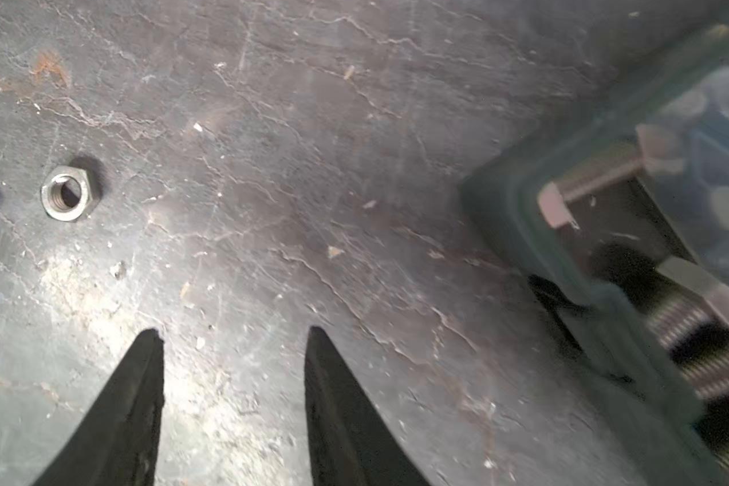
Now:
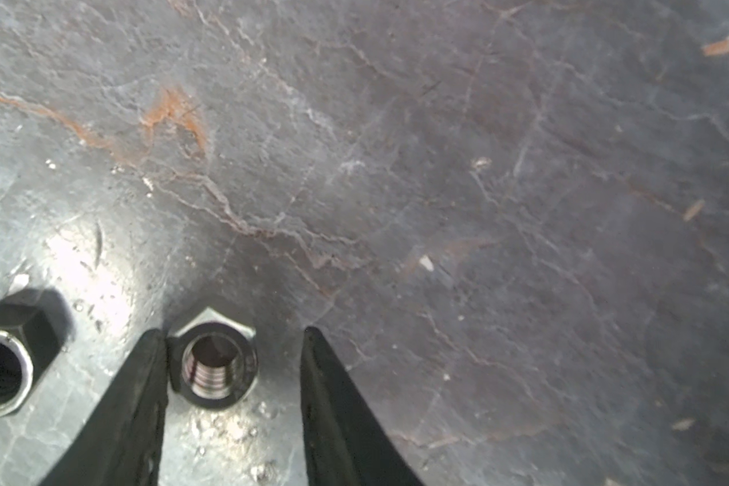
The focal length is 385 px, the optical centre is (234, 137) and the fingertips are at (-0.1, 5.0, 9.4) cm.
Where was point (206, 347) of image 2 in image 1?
[67, 190]
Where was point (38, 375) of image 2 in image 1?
out of view
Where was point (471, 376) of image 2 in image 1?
[234, 191]
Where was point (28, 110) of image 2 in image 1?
out of view
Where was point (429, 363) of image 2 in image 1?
[208, 187]
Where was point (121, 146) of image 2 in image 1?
[20, 88]
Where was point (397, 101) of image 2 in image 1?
[168, 38]
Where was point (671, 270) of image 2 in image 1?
[342, 109]
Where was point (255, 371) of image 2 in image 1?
[101, 200]
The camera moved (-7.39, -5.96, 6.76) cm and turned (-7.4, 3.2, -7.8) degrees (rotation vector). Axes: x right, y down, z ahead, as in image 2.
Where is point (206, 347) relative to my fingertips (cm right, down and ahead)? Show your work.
In image 1: (67, 190)
Lens distortion: small
Corrected for the turn = (67, 190) rotated by (7.4, -3.2, 7.8) degrees = (39, 116)
Parallax in y = 116 - 347 = -231 px
Pixels from centre = 116 - 137 = -21 px
Depth = (focal length * move down - pixels from centre * move ahead) / parallax = (385 * (-5.96) - (-21) * 6.76) / (-231) = (-2294.6 - (-141.96)) / (-231) = -2152.64 / (-231) = 9.3 cm
Right of the camera ≈ -0.7 cm
Down from the camera ≈ 4.8 cm
From the fingertips = (right, down, depth) - fingertips = (-0.7, 4.8, 9.3) - (-0.1, 5.0, 9.4) = (-0.6, -0.2, -0.1) cm
Between the fingers? yes
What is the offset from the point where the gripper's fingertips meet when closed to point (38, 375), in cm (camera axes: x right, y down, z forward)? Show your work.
In image 1: out of view, so can't triangulate
Estimated depth ≈ 9.3 cm
Right of the camera ≈ -4.7 cm
Down from the camera ≈ 5.4 cm
From the fingertips = (right, down, depth) - fingertips = (-4.7, 5.4, 9.3) - (-0.1, 5.0, 9.4) = (-4.6, 0.4, -0.1) cm
Between the fingers? maybe
